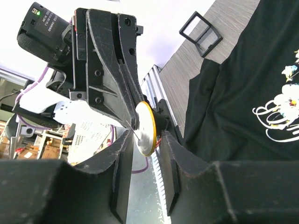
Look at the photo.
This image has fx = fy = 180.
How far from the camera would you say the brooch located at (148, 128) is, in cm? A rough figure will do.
14 centimetres from the camera.
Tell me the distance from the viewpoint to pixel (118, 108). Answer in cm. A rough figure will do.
The camera is 17 centimetres from pixel (118, 108).
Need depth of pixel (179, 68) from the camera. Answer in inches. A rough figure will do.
Depth: 23 inches.
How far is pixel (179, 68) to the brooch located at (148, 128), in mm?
Looks like 470 millimetres.
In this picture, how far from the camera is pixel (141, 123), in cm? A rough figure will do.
About 15 centimetres from the camera.
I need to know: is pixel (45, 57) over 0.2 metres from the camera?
yes
